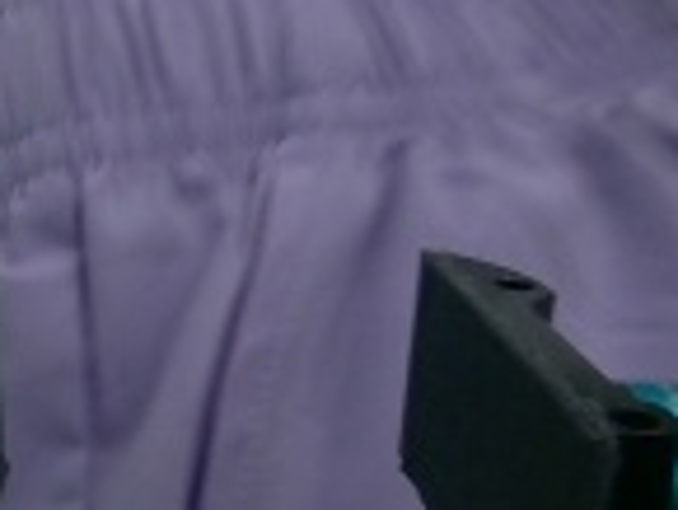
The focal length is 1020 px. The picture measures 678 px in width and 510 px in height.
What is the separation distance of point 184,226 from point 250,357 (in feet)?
0.08

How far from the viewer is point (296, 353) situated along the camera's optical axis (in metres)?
0.14

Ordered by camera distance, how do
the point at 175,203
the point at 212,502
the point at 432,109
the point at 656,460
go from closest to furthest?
1. the point at 656,460
2. the point at 212,502
3. the point at 175,203
4. the point at 432,109

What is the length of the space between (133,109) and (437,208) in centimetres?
5.1

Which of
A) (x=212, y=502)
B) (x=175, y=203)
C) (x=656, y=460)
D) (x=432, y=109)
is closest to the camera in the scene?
(x=656, y=460)

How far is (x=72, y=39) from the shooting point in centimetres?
15.7

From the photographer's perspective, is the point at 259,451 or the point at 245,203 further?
the point at 245,203

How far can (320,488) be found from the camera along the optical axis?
0.400 ft

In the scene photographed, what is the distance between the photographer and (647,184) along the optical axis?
18.6 cm

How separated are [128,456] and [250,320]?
0.094 ft

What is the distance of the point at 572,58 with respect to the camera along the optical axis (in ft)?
0.65

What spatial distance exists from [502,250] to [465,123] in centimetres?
2.5

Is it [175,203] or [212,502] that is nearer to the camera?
[212,502]

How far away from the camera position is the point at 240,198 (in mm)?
157

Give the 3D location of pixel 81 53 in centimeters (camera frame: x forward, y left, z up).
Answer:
(15.7, 4.0, 3.2)

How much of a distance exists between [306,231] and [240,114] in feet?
0.08

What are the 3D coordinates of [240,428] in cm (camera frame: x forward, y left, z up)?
(12.4, 1.2, -2.1)

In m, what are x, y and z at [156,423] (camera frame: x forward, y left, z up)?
(0.121, 0.022, -0.020)

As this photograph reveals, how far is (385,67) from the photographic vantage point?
0.18 metres

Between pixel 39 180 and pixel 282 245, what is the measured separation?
3.7 centimetres

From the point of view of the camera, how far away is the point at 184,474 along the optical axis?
117 millimetres

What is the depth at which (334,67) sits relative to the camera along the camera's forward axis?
17.6 centimetres

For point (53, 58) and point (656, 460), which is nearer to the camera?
point (656, 460)
